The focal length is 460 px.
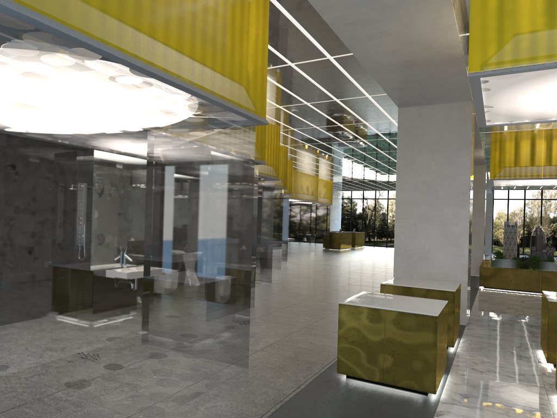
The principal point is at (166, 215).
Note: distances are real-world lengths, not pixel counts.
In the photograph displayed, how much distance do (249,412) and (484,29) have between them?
17.5ft

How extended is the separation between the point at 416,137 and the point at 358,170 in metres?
20.2

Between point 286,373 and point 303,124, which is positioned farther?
point 303,124

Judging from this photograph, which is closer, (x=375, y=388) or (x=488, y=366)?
(x=375, y=388)

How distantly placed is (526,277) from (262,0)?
636 inches

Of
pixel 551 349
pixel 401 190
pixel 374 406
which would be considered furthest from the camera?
pixel 401 190

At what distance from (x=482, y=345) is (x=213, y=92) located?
7.72 meters

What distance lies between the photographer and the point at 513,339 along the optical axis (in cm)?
978

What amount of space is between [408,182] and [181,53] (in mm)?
8877

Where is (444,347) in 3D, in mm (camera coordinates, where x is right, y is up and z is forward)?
(4249, -2004, 7083)

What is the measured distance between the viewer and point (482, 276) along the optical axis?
58.0ft

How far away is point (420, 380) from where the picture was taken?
6283 mm

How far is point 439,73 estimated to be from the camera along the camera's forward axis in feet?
30.1

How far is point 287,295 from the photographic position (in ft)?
48.2

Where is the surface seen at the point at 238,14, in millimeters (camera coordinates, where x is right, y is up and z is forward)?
(1033, 2821, 6517)

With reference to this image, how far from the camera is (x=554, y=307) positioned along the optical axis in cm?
778

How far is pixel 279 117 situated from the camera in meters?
15.9

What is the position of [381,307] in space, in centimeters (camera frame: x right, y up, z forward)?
(308, -130, 664)

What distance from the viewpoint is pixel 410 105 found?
38.4 ft

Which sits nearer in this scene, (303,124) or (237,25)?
(237,25)

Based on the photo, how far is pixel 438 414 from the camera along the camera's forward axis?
577 cm

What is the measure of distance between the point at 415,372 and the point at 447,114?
771cm

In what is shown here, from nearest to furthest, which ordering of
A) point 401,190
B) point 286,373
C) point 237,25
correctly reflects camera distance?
point 237,25, point 286,373, point 401,190
